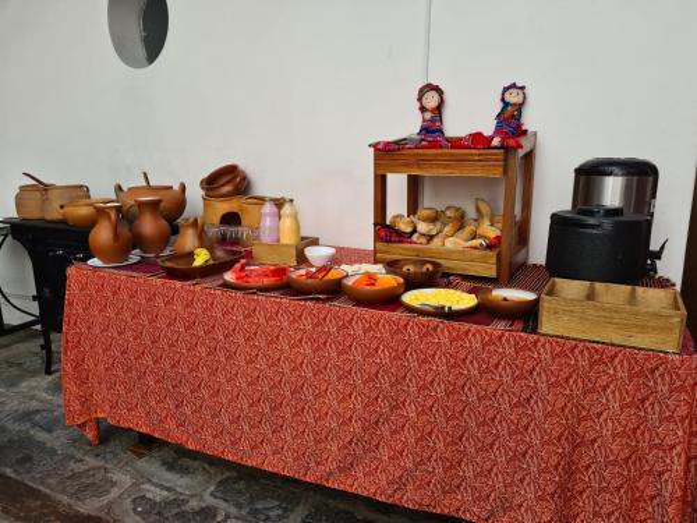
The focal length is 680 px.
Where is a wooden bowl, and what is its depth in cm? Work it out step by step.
Pixel: (194, 272)
Edges: (162, 268), (243, 255)
Span in pixels = sqrt((243 - 162)**2 + (268 - 255)**2) = 82 px
True span ~ 31.1 cm
Depth = focal length * true span / span in pixels = 680 * 31.1 / 82 = 257.9 cm
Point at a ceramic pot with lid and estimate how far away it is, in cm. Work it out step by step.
Pixel: (158, 191)
Edges: (116, 197), (186, 201)
Span in pixels = sqrt((186 - 116)**2 + (201 - 197)**2) = 70 px
True span ~ 32.7 cm
Depth = focal length * true span / span in pixels = 680 * 32.7 / 70 = 317.7 cm
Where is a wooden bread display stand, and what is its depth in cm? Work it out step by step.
Pixel: (463, 168)
Edges: (374, 187), (529, 215)
Span in pixels = sqrt((529 - 374)**2 + (215 - 187)**2) = 158 px
True span ~ 55.7 cm
Depth = focal length * true span / span in pixels = 680 * 55.7 / 158 = 239.7 cm
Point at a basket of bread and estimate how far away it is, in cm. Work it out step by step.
Pixel: (445, 239)
Edges: (377, 236), (501, 240)
Span in pixels = sqrt((501 - 377)**2 + (240 - 236)**2) = 124 px
True span ~ 46.5 cm
Depth = focal length * true span / span in pixels = 680 * 46.5 / 124 = 255.0 cm
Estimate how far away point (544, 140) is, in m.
2.662
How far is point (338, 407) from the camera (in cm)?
223.9
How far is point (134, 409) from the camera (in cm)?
265.2
